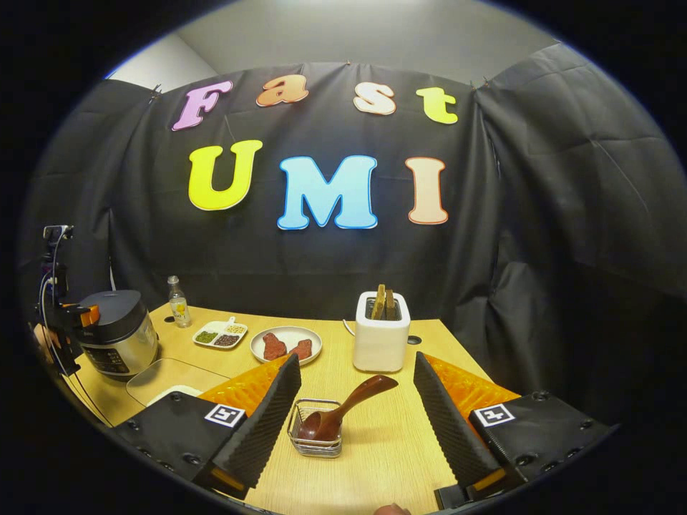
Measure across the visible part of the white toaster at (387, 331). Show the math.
Actual span ≈ 11.4 cm
Edge pixels: (355, 330), (408, 333)
Span in the image = sqrt((408 - 355)^2 + (333 - 330)^2) = 53 px
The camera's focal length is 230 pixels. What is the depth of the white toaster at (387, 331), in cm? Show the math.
Distance = focal length * actual span / span in the image = 230 * 11.4 / 53 = 49.5 cm
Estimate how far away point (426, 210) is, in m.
0.81
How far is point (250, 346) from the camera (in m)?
0.52
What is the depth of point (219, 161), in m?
0.70
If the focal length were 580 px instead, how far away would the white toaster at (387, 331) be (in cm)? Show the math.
Distance = focal length * actual span / span in the image = 580 * 11.4 / 53 = 124.8 cm
